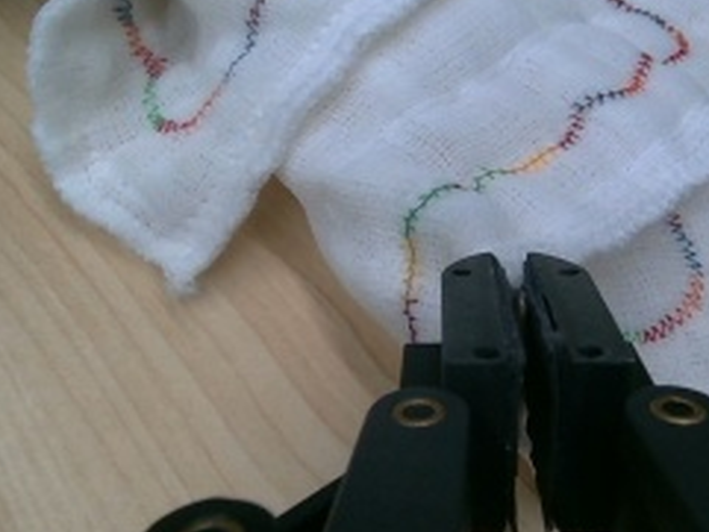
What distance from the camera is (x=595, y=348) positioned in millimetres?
75

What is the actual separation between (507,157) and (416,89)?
0.025 metres

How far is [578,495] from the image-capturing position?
7.3cm

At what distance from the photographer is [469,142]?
129mm

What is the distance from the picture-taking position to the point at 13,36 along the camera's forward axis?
0.185 meters

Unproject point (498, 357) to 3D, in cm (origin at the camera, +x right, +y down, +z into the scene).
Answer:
(1.7, 1.1, 7.5)

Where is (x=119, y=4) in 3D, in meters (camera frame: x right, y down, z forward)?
(-0.053, -0.060, 0.156)

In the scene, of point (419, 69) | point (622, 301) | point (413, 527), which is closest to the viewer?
point (413, 527)

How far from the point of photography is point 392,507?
56mm

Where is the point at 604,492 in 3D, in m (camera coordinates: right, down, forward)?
(0.030, 0.027, 0.073)

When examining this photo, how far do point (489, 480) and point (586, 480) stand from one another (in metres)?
0.012

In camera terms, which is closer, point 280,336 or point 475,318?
point 475,318

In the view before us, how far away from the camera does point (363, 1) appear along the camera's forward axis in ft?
0.461

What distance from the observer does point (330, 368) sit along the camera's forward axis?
135 mm

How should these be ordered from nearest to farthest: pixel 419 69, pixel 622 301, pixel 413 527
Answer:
pixel 413 527 → pixel 622 301 → pixel 419 69

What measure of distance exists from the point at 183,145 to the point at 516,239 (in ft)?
0.230

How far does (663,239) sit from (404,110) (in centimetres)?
6.1

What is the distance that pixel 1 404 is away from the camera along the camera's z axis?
0.451 feet

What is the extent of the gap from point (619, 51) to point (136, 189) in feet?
0.391

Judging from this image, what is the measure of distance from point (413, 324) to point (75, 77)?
93 millimetres

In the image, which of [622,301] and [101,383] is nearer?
[622,301]

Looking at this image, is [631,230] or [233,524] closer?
[233,524]

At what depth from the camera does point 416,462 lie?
6.2cm
